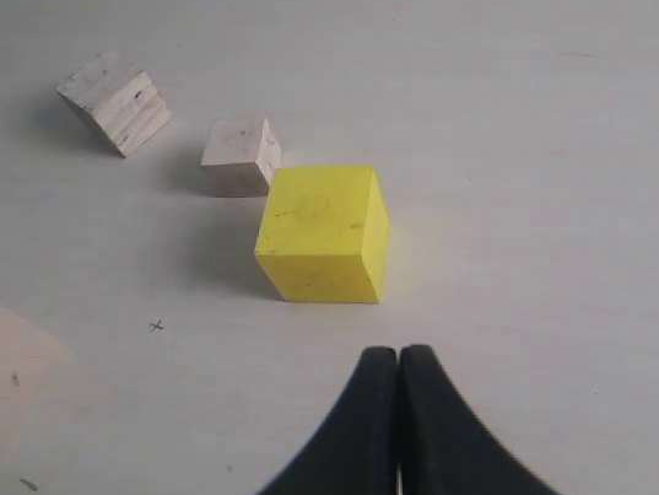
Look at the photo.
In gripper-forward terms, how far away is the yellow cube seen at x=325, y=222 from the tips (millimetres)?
211 millimetres
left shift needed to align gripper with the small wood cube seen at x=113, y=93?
yep
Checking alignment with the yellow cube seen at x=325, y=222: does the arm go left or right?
left
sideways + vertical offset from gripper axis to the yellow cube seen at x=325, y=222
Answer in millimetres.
left 35 millimetres / down 42 millimetres
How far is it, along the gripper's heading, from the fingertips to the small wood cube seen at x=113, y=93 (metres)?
0.345 metres
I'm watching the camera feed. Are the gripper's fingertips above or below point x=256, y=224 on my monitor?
below
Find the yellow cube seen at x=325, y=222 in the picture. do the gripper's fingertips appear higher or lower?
lower
